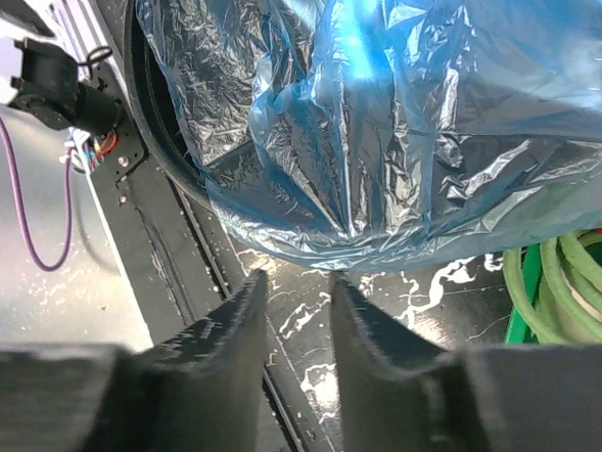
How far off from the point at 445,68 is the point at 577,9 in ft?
0.121

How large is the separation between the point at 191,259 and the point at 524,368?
501 mm

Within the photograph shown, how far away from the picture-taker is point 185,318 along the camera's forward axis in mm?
498

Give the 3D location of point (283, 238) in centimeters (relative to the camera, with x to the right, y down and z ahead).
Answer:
(-0.6, 0.5, 14.7)

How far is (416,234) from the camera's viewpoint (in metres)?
0.127

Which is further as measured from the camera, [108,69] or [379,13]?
[108,69]

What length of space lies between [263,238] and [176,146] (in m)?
0.075

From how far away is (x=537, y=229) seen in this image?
121 mm

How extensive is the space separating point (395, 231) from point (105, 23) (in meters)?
0.715

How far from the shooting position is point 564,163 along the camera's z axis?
0.350ft

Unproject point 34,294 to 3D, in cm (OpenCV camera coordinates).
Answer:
(-42.2, 10.8, 63.0)

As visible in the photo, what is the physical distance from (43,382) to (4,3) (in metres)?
0.236

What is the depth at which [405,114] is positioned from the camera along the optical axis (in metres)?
0.127

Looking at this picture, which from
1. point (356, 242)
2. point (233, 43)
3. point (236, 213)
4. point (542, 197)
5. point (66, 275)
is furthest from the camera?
point (66, 275)

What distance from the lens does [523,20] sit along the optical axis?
11.1cm

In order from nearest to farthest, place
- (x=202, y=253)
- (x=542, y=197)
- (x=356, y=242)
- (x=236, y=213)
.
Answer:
(x=542, y=197) → (x=356, y=242) → (x=236, y=213) → (x=202, y=253)

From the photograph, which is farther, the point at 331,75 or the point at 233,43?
the point at 233,43

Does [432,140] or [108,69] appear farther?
[108,69]

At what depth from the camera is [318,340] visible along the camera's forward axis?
423 mm

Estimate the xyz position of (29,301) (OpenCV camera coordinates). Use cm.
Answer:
(-43.2, 11.9, 63.2)

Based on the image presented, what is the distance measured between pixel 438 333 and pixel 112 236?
1.483 ft

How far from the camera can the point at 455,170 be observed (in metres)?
0.117

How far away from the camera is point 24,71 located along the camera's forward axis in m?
0.454
